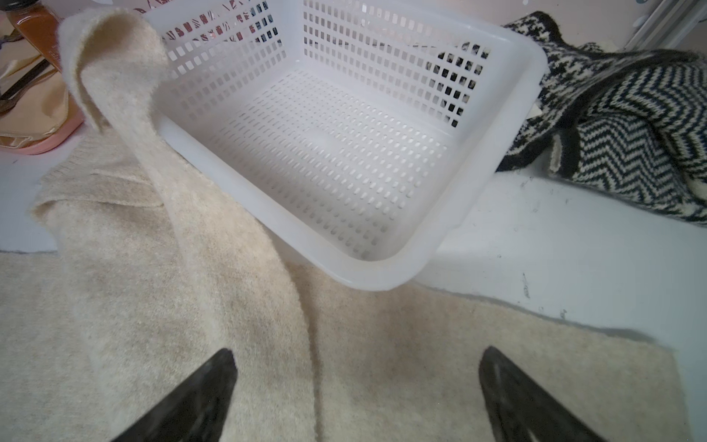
The scarf at column 111, row 65 has a depth from the camera of 20.0 cm.
The difference in camera distance, the white perforated basket at column 344, row 153 minus the spot at pixel column 534, row 56, is 9.0 cm.
Seen from the camera, of the spot at pixel column 510, row 427 and the spot at pixel column 459, row 98 the further one is the spot at pixel column 459, row 98.
The distance between the lens and the spot at pixel column 230, row 177 is 15.2 cm.
The camera sees the spot at pixel column 594, row 400 at a depth of 18.6 cm.
